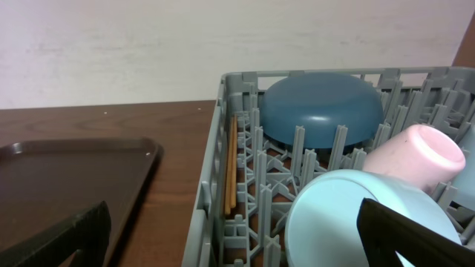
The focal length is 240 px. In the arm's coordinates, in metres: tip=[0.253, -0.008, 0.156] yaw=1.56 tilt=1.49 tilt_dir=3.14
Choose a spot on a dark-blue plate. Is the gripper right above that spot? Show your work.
Dark-blue plate: pixel (319, 111)
Where the gripper would land: below the image
Error right in the image ~ 0.109 m
Error up in the image ~ 0.238 m
Image right, in the arm's axes = (cos(yaw), sin(yaw)) = (cos(1.56), sin(1.56)) = (0.011, 1.000)
Image up, in the arm's axes = (-sin(yaw), cos(yaw)) = (-1.000, 0.011)
Move = error right * image right + error up * image up = 0.109 * (0.011, 1.000) + 0.238 * (-1.000, 0.011) = (-0.237, 0.112) m
New position = tip + move = (0.253, -0.008) + (-0.237, 0.112) = (0.016, 0.104) m
Distance to move = sqrt((-0.237)**2 + 0.112**2) = 0.262 m
Lined up (within 0.02 m)? 0.262 >= 0.02, so no
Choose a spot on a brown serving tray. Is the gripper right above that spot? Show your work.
Brown serving tray: pixel (67, 178)
Where the gripper would land: below the image
Error right in the image ~ -0.271 m
Error up in the image ~ 0.219 m
Image right, in the arm's axes = (cos(yaw), sin(yaw)) = (cos(1.56), sin(1.56)) = (0.011, 1.000)
Image up, in the arm's axes = (-sin(yaw), cos(yaw)) = (-1.000, 0.011)
Move = error right * image right + error up * image up = -0.271 * (0.011, 1.000) + 0.219 * (-1.000, 0.011) = (-0.222, -0.269) m
New position = tip + move = (0.253, -0.008) + (-0.222, -0.269) = (0.031, -0.277) m
Distance to move = sqrt((-0.222)**2 + (-0.269)**2) = 0.349 m
Lined up (within 0.02 m)? 0.349 >= 0.02, so no
